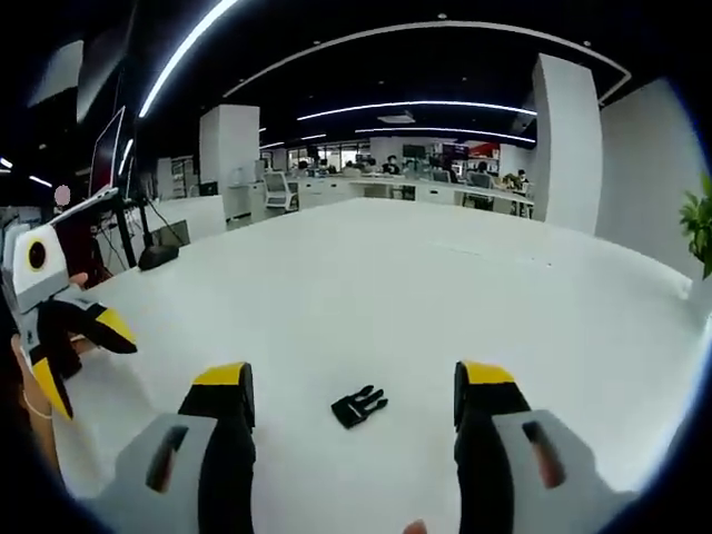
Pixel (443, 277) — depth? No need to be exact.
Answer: 28 cm.
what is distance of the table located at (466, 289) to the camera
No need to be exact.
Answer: 25 cm.
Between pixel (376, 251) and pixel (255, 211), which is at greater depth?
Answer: Pixel (255, 211).
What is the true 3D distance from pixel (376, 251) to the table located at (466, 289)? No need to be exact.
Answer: 16 cm.
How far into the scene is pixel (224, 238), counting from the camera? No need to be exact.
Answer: 47 cm.
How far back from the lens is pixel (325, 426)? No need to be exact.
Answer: 11 cm.
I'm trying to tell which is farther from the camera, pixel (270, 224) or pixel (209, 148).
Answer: Pixel (209, 148).
